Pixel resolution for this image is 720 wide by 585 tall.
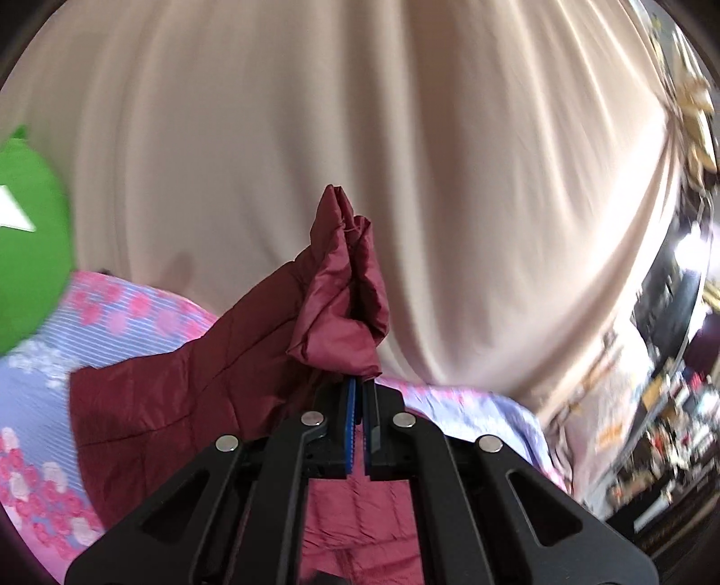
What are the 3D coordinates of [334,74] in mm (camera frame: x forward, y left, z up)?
(202, 21, 211)

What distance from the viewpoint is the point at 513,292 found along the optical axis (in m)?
0.39

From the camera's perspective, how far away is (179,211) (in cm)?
26.4

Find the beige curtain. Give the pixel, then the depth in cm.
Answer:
(360, 135), 24.2 cm

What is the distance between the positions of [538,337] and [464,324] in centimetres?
24.3

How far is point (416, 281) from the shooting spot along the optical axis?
35.5 cm

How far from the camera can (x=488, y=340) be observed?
467 millimetres

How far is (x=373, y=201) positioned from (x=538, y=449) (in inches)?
29.63

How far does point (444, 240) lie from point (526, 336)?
32.7cm

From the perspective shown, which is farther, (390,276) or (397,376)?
(397,376)

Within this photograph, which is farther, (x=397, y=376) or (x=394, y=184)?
(x=397, y=376)

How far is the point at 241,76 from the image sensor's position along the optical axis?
18.9 cm

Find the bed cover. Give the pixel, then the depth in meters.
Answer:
(135, 319), 0.269 meters

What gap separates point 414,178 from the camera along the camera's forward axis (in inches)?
10.78

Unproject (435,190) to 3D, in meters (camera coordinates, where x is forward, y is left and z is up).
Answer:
(0.284, -0.087, 0.117)

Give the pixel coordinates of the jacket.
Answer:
[189,392]

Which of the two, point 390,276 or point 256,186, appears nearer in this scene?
point 256,186

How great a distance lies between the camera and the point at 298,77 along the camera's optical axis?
0.654 ft

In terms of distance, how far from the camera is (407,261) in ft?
1.10

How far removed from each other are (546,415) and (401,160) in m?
0.79
